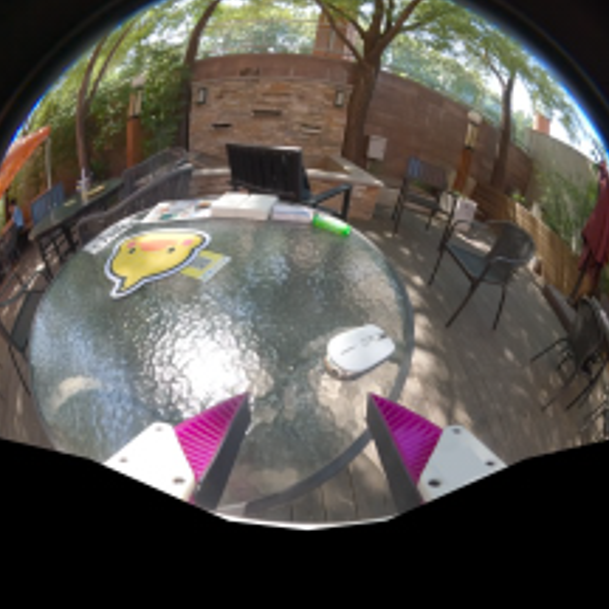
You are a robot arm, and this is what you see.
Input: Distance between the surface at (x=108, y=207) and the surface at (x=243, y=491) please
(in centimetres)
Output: Approx. 297.3 centimetres.
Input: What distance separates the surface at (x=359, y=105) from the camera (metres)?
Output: Approx. 2.944 metres.
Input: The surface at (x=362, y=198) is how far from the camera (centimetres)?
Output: Approx. 243.4 centimetres.
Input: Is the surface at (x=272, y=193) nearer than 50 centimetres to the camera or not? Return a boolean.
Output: False
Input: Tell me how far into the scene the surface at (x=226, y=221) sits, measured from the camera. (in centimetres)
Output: Approx. 55.4 centimetres.
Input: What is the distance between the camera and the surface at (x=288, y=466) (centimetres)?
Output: Approx. 19.2 centimetres.
